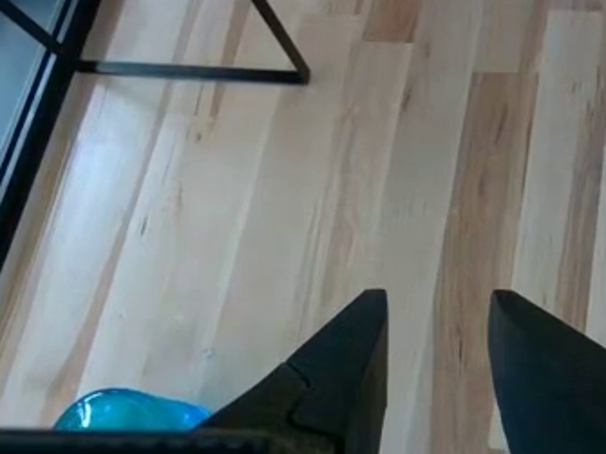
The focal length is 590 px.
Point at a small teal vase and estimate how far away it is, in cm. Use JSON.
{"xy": [113, 409], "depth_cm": 28.5}
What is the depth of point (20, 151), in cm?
43.7
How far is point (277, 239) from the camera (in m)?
0.384
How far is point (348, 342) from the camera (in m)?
0.081
